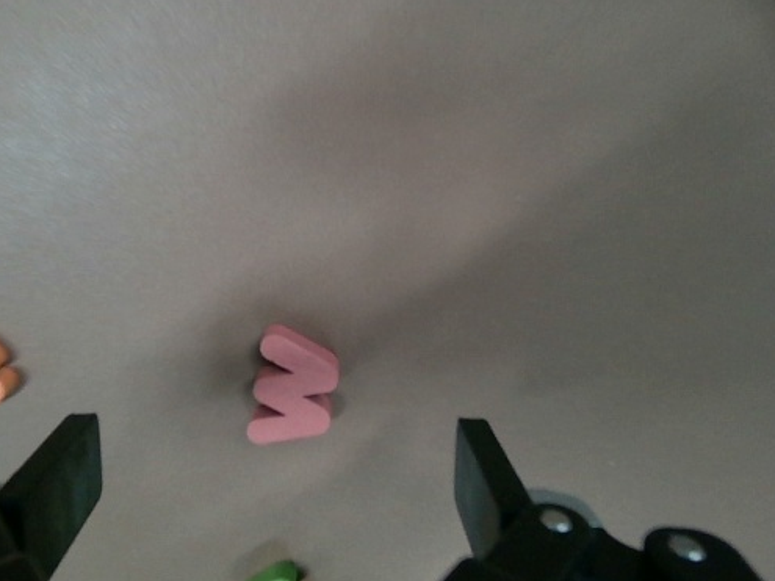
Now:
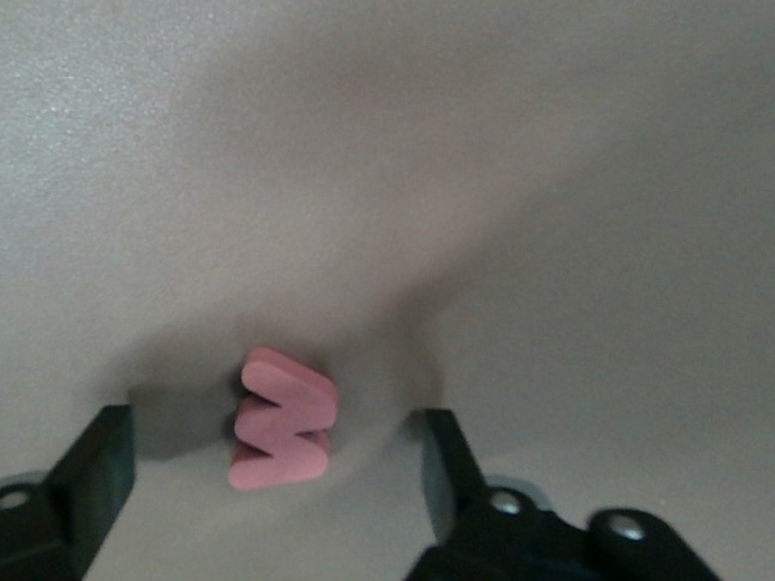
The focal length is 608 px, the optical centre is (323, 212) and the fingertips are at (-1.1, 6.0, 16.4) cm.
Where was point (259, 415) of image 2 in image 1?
[274, 380]
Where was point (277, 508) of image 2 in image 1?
[287, 460]
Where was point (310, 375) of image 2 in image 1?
[316, 348]
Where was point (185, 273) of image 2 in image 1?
[215, 262]
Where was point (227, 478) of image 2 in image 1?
[246, 433]
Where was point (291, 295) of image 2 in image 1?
[303, 281]
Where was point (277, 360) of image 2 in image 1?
[290, 335]
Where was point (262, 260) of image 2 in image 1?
[279, 252]
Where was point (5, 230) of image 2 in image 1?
[70, 225]
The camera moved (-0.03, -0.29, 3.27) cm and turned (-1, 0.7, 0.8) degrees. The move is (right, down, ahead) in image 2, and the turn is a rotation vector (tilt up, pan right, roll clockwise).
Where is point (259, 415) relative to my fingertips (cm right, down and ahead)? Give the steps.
Match in image 1: (274, 380)
Lens distortion: small
Corrected for the turn = (274, 380) rotated by (1, -0.7, -0.8) degrees = (269, 370)
Shift in y = 370 - 415 = -45 px
Pixels from centre = 370 - 212 = 158 px
Depth = (focal length · move down - pixels from centre · move ahead) / shift = (608 · (-0.29) - 158 · 3.27) / (-45) = (-176.32 - 516.66) / (-45) = -692.98 / (-45) = 15.4 cm
Right of the camera = (x - centre x) · depth / focal length = (259 - 323) · 15.4 / 608 = -1.6 cm
Down from the camera = (y - centre y) · depth / focal length = (415 - 212) · 15.4 / 608 = 5.1 cm
Offset = (right, down, depth) - fingertips = (-1.6, 5.1, 15.4) - (-1.1, 6.0, 16.4) = (-0.5, -0.9, -1.0) cm
Between the fingers? yes
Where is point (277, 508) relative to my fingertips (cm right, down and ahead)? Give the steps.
Match in image 1: (287, 460)
Lens distortion: small
Corrected for the turn = (287, 460) rotated by (1, -0.7, -0.8) degrees = (283, 448)
Shift in y = 448 - 508 = -60 px
Pixels from centre = 448 - 212 = 236 px
Depth = (focal length · move down - pixels from centre · move ahead) / shift = (608 · (-0.29) - 236 · 3.27) / (-60) = (-176.32 - 771.72) / (-60) = -948.04 / (-60) = 15.8 cm
Right of the camera = (x - centre x) · depth / focal length = (277 - 323) · 15.8 / 608 = -1.2 cm
Down from the camera = (y - centre y) · depth / focal length = (508 - 212) · 15.8 / 608 = 7.7 cm
Offset = (right, down, depth) - fingertips = (-1.2, 7.7, 15.8) - (-1.1, 6.0, 16.4) = (-0.1, 1.7, -0.6) cm
Between the fingers? maybe
